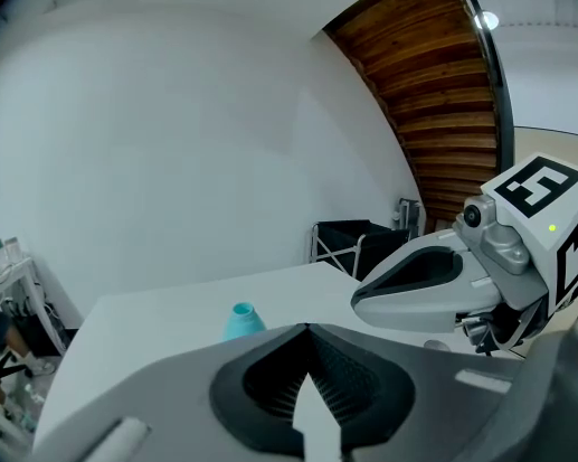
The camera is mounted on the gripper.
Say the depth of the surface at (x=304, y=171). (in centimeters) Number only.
133
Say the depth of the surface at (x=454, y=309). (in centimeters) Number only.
6
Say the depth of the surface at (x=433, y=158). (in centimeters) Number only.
173
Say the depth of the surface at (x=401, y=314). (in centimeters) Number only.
8
